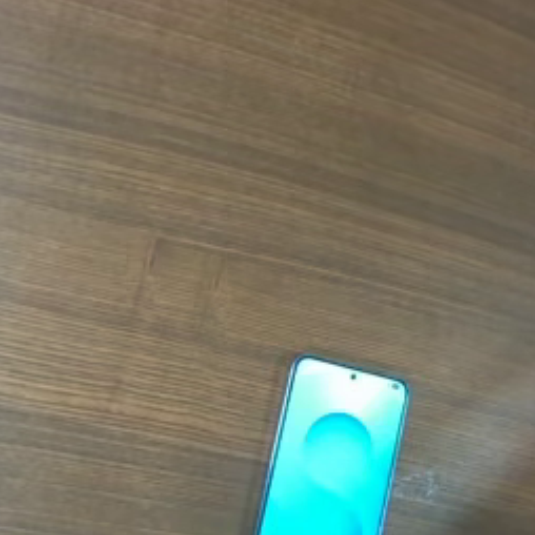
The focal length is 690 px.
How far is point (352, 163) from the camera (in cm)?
39.4
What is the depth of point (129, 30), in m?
0.364
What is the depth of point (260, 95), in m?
0.381
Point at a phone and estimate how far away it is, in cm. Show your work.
Position in the image: (342, 420)
Opposite edges: (266, 487), (384, 512)
Size in pixels = √((384 − 266)² + (512 − 487)²) = 121 px
Physical size ≈ 6.9 cm
Depth = focal length × physical size ÷ size in pixels = 690 × 6.9 ÷ 121 = 39.3 cm
